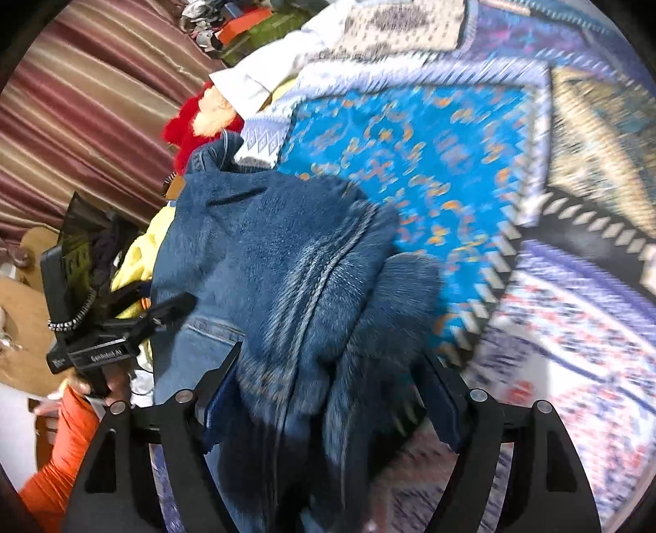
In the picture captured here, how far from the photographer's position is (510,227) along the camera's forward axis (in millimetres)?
106

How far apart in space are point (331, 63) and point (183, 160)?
332mm

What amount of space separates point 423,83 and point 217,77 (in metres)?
0.450

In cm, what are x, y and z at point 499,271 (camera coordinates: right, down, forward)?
(8.7, 0.2, 10.7)

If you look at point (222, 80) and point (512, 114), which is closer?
point (512, 114)

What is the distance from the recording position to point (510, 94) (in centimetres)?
11.0

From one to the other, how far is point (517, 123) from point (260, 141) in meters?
0.271

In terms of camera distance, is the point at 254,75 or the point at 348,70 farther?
the point at 254,75

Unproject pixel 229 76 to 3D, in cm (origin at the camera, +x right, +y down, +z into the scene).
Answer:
(-20.2, -39.5, 38.4)

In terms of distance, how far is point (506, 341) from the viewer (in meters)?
0.099

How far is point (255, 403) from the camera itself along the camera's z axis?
0.085 m

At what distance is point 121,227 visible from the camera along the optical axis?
0.937 m

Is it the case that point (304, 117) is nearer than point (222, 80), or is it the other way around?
point (304, 117)

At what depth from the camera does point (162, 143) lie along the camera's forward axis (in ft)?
3.734

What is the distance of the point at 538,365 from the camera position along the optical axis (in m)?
0.085

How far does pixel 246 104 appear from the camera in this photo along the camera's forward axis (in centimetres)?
38.5

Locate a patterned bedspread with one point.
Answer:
[431,134]
